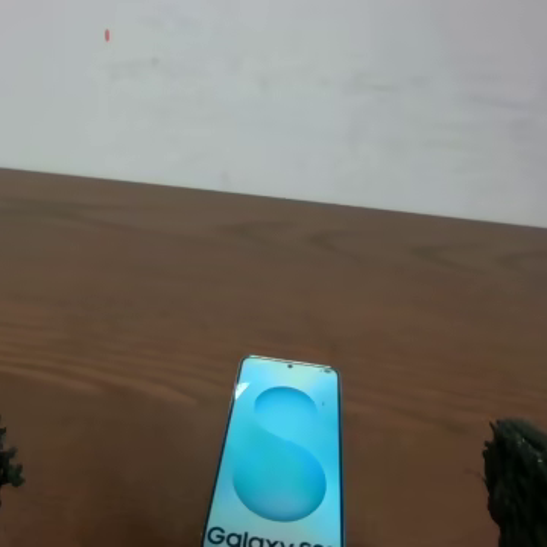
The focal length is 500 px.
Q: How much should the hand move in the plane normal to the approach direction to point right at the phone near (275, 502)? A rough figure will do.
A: 2 centimetres right, then 14 centimetres down
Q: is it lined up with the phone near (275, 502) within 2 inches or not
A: No
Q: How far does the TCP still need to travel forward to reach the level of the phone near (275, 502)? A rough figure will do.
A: 10 centimetres
